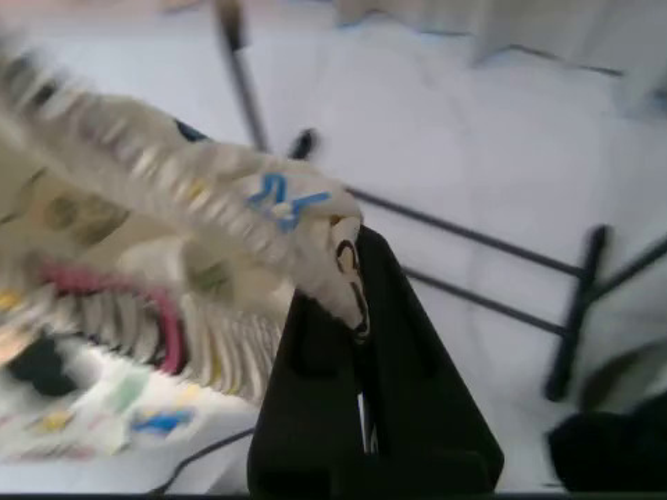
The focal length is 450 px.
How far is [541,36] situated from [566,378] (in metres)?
0.85

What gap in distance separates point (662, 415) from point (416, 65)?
101.3cm

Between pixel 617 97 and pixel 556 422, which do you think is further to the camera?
pixel 617 97

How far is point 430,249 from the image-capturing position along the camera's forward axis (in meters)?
1.02

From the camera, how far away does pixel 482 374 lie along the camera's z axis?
0.91 m

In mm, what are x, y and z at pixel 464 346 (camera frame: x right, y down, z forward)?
(265, 197, 930)

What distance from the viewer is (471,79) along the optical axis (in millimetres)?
1195

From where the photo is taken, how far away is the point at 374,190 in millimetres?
1087

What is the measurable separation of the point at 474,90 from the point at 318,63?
42.6cm

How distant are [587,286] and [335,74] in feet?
2.66

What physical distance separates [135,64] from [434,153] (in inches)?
35.65

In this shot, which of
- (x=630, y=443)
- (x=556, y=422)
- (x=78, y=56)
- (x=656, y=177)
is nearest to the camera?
(x=630, y=443)

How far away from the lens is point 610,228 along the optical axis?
38.76 inches

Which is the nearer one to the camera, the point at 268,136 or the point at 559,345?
the point at 559,345

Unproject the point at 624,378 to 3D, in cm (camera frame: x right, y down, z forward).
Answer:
(45.5, 20.2, 72.5)

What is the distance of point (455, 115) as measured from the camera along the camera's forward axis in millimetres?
1156

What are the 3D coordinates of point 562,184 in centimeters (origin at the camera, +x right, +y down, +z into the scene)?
(52.4, -15.2, 106.2)

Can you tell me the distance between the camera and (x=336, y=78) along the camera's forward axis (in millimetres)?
1228

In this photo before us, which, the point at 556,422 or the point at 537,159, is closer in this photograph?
the point at 556,422

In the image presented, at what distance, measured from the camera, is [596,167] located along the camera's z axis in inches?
42.30

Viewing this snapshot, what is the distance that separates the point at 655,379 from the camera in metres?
0.58

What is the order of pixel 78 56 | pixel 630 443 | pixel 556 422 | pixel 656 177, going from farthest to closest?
pixel 78 56
pixel 656 177
pixel 556 422
pixel 630 443

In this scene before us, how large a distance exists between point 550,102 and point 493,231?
0.40 m
